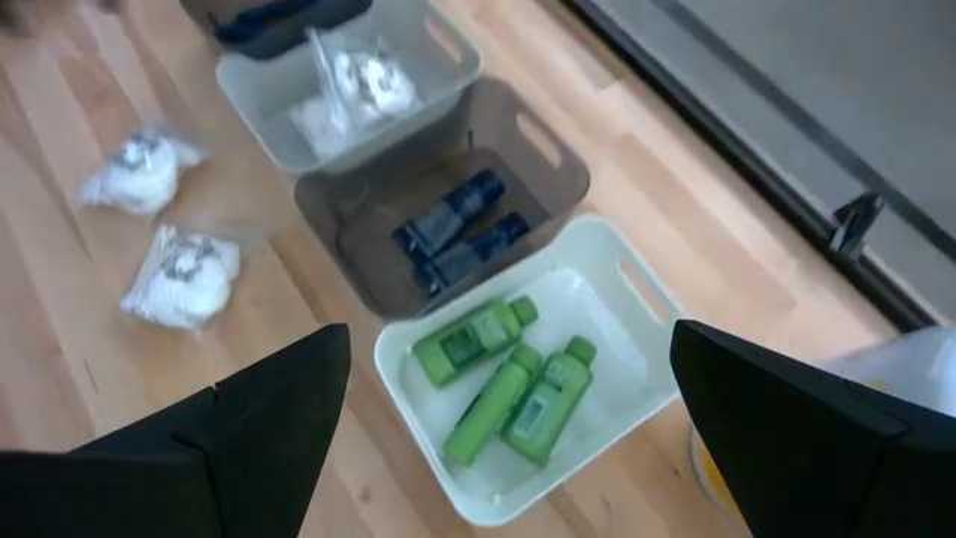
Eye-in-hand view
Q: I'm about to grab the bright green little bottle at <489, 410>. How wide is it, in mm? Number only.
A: 27
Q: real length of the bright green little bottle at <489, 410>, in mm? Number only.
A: 97
